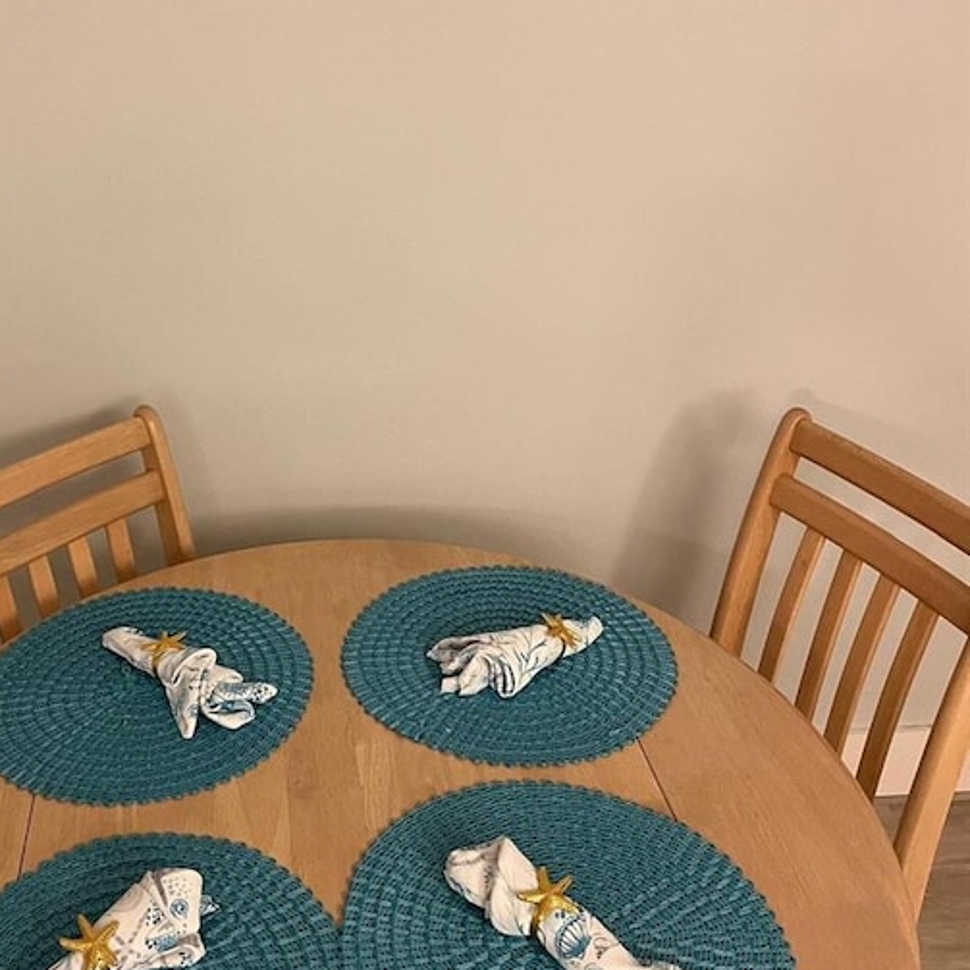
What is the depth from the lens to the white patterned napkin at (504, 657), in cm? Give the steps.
Opposite edges: (431, 662), (603, 624)
Real span across the view: about 21.0 cm
Span in the image = sqrt((603 - 431)^2 + (662 - 624)^2) = 176 px
Focal length: about 1200 px
Distance = focal length * real span / span in the image = 1200 * 21.0 / 176 = 143.2 cm
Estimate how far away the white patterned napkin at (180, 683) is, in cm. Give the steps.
Opposite edges: (102, 636), (250, 723)
Real span across the view: about 20.0 cm
Span in the image = sqrt((250 - 102)^2 + (723 - 636)^2) = 172 px
Distance = focal length * real span / span in the image = 1200 * 20.0 / 172 = 139.5 cm
